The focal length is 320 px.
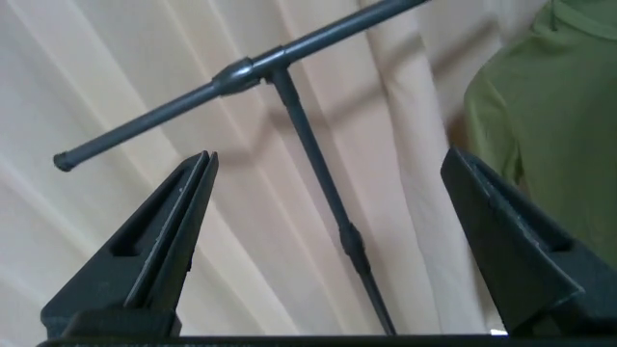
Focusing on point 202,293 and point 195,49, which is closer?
point 195,49

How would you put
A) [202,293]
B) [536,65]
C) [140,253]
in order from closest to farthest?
[140,253]
[536,65]
[202,293]

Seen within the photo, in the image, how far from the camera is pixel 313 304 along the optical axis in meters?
0.810

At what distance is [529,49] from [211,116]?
0.491 m

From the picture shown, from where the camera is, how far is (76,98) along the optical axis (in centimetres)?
52.6

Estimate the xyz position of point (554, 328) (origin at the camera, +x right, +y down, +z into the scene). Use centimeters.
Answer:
(7.6, 4.7, 9.2)

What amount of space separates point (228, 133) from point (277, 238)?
0.853 ft

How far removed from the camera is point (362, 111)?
1.967ft

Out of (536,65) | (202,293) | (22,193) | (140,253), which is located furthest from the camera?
(202,293)

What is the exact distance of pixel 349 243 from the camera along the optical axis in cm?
47.8

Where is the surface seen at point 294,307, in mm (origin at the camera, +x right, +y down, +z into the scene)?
(-15, 336, 766)

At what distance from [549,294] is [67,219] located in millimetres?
721

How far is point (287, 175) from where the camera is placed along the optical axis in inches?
24.33

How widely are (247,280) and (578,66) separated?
68.0 centimetres

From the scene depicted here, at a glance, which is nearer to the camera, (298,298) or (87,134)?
(87,134)

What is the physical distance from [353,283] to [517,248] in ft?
2.395

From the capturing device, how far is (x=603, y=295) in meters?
0.084

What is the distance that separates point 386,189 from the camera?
687 mm

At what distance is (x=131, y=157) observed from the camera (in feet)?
1.925

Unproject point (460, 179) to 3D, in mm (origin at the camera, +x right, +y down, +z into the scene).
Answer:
(75, 5, 146)

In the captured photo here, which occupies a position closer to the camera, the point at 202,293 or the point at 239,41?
the point at 239,41

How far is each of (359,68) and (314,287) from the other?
21.30 inches

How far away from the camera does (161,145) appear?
528 mm
